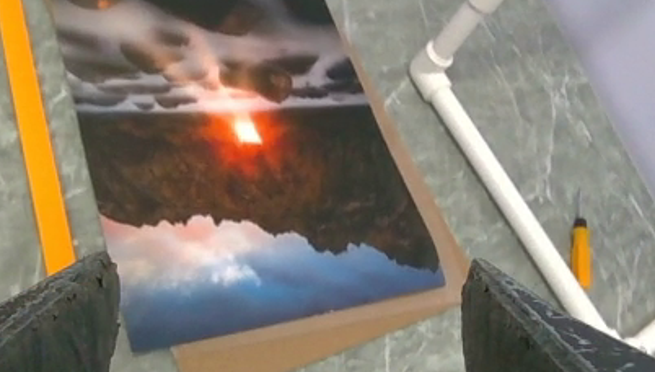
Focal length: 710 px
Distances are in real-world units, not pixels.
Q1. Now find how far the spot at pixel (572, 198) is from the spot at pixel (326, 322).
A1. Approx. 0.376 m.

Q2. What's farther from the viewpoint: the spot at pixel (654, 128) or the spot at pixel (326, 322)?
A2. The spot at pixel (654, 128).

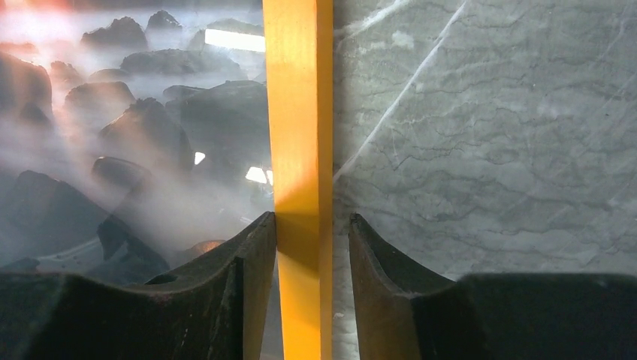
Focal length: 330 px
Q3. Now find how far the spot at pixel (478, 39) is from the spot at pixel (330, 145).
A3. Approx. 0.068 m.

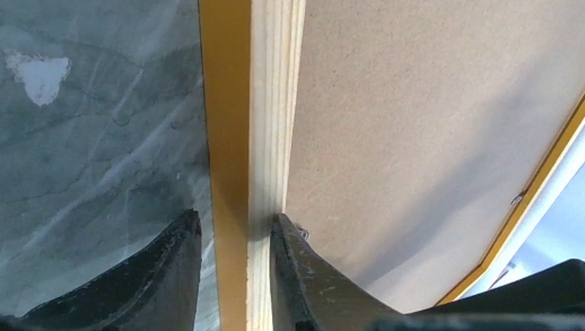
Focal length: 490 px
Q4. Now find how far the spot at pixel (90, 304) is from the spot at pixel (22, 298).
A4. Approx. 0.062 m.

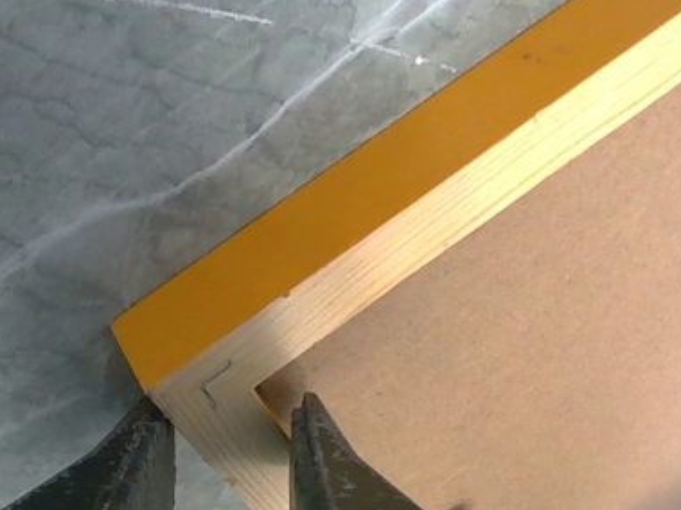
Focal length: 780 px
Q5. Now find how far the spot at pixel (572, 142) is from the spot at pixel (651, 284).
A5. Approx. 0.080 m.

